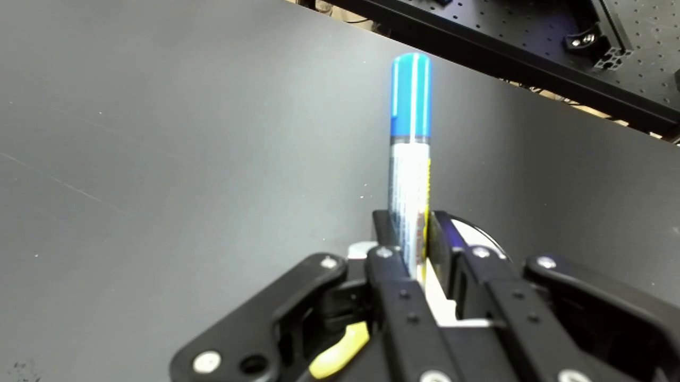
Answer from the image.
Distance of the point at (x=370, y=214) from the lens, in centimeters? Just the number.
33.1
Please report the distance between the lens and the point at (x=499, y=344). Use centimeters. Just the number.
8.9
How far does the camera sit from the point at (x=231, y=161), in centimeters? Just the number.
33.4
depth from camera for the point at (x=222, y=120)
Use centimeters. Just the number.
35.3
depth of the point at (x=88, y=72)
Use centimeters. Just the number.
35.5
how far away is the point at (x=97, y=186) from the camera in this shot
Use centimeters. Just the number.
30.3
